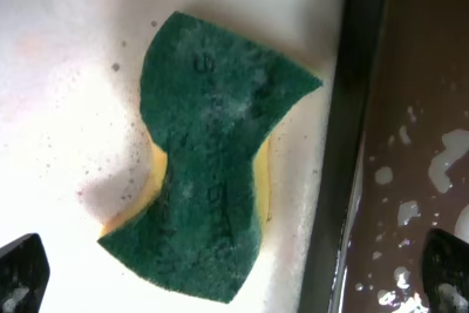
Question: Does the sponge lie closer than 3.5 cm to the tips of the claw?
Answer: no

Question: Please say distance from gripper finger tip until the small white-lined tray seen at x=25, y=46. Answer in centimeters.
Answer: 14.2 cm

